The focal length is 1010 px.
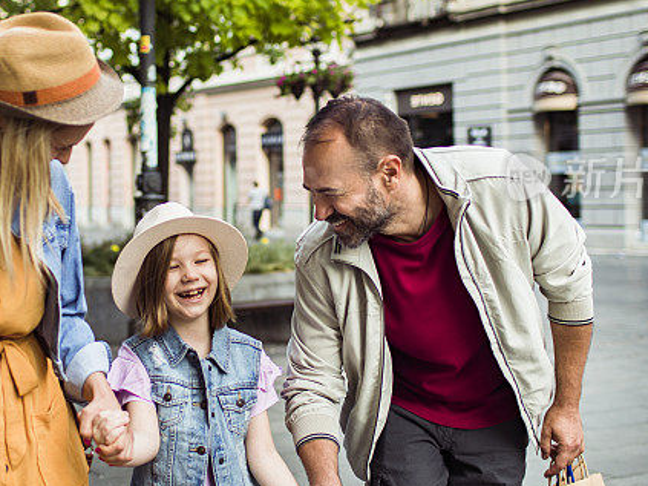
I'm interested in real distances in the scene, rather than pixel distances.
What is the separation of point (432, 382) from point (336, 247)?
0.50 meters

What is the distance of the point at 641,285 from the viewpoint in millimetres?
15808

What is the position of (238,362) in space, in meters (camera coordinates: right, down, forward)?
(-0.25, 0.35, 2.97)

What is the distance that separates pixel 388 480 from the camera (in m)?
3.00

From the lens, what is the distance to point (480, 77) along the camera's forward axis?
27.0m

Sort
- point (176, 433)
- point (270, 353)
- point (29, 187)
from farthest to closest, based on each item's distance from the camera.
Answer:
point (270, 353)
point (176, 433)
point (29, 187)

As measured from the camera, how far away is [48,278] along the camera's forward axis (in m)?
2.36

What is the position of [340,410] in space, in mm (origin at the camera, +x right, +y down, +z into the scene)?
(53, 551, 3415)

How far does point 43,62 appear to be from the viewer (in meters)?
2.21

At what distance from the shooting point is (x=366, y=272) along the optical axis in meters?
2.92

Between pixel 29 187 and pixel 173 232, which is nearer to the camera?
pixel 29 187

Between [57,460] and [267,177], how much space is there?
33.5m

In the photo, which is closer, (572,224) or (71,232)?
(71,232)

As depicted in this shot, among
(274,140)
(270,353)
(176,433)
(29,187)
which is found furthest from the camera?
(274,140)

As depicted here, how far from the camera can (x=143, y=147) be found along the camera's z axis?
836 cm

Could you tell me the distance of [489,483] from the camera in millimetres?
3032

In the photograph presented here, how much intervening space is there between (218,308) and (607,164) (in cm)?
2215

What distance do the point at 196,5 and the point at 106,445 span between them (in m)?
9.82

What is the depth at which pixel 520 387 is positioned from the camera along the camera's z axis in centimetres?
297

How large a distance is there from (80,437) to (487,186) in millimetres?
1332

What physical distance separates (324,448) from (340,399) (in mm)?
254

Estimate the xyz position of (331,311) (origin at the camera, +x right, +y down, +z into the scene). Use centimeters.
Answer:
(2, 20, 303)

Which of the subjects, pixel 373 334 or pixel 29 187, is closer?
pixel 29 187
